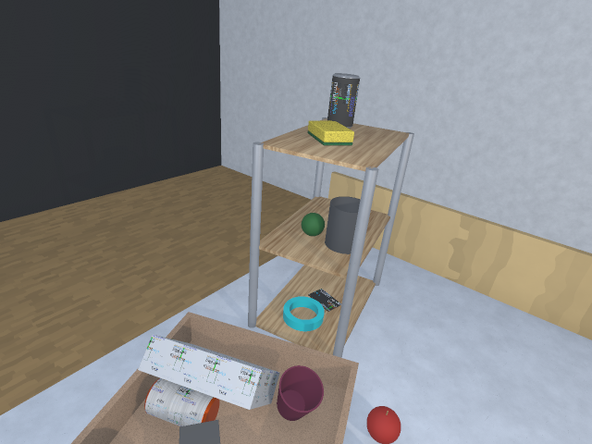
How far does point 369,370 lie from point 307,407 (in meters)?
0.190

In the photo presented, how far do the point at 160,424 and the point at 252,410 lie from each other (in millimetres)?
170

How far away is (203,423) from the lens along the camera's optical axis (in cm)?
60.0

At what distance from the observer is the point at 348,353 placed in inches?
33.83

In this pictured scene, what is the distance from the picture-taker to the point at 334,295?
3.413 feet

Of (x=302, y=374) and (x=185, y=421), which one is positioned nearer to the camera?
(x=185, y=421)

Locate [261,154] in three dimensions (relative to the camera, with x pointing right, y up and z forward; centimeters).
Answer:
(-6.8, 13.2, 70.7)

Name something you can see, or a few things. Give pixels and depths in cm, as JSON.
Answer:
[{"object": "can", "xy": [179, 403], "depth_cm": 64.1}, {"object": "card", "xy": [325, 300], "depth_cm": 101.7}, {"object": "mug", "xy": [341, 224], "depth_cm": 77.7}, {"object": "ball", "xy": [313, 224], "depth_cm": 83.2}]

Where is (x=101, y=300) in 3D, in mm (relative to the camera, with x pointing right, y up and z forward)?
(-1224, -491, 2260)

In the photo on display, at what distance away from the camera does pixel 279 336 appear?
88.8cm

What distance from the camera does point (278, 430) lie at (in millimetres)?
675

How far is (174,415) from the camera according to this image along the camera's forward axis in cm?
63.7

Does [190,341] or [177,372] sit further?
[190,341]

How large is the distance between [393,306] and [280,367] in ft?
1.303

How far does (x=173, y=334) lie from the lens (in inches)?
30.30

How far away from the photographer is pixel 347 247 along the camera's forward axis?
2.619 ft

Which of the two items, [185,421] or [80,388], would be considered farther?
[80,388]

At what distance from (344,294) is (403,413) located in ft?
0.881
